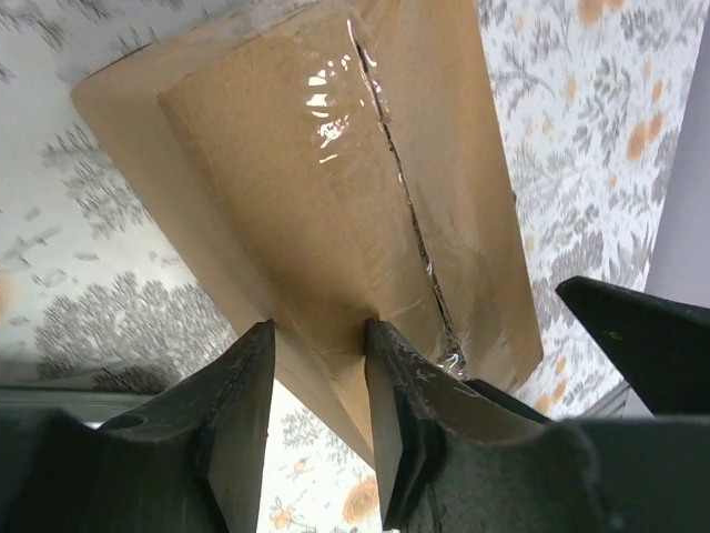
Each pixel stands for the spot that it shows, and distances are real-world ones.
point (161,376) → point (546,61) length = 34.9 centimetres
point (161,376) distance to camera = 23.6 centimetres
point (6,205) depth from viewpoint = 17.5 centimetres
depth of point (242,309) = 17.8 centimetres
